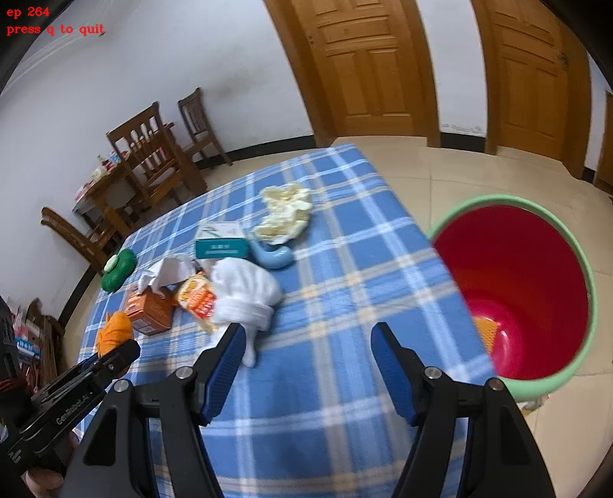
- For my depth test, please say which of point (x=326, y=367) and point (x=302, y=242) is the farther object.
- Point (x=302, y=242).
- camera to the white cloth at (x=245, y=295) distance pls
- Roughly 16.8 cm.
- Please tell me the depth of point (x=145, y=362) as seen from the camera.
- Roughly 20.4 cm.
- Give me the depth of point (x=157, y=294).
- Roughly 22.0 cm.
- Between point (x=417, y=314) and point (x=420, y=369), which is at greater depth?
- Point (x=417, y=314).
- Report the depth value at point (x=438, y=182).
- Roughly 111.0 cm.
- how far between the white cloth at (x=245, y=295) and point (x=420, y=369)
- Roughly 12.9 cm.
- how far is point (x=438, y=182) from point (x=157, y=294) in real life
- Roughly 136.1 cm.
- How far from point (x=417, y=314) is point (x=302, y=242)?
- Roughly 13.6 cm.
